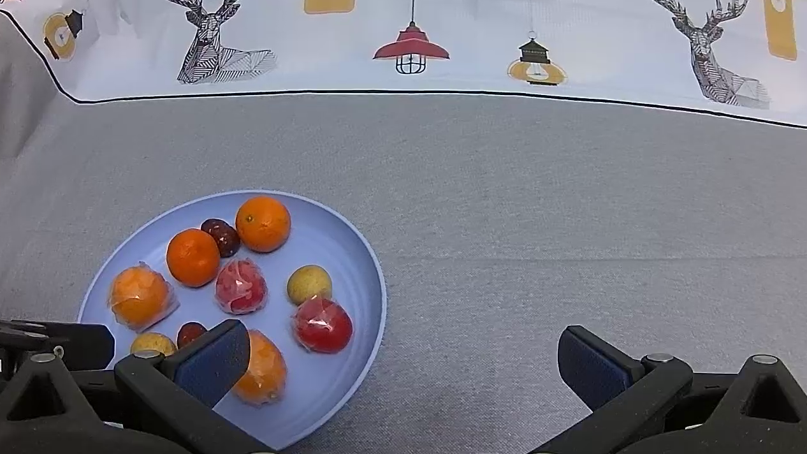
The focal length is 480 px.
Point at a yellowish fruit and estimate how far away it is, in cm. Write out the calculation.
Pixel: (311, 281)
Opposite edges: (286, 289), (330, 278)
Size in pixels = √((330 − 286)² + (289 − 278)²) = 45 px
Actual size ≈ 2.8 cm
Depth = focal length × actual size / size in pixels = 480 × 2.8 / 45 = 29.9 cm
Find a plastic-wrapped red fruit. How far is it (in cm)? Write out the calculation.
Pixel: (321, 324)
Opposite edges: (301, 305), (343, 348)
Size in pixels = √((343 − 301)² + (348 − 305)²) = 60 px
Actual size ≈ 3.4 cm
Depth = focal length × actual size / size in pixels = 480 × 3.4 / 60 = 27.2 cm
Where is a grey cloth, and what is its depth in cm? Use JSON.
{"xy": [711, 240], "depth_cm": 32.1}
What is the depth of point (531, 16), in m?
0.507
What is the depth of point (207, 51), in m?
0.525
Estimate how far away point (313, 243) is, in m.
0.318
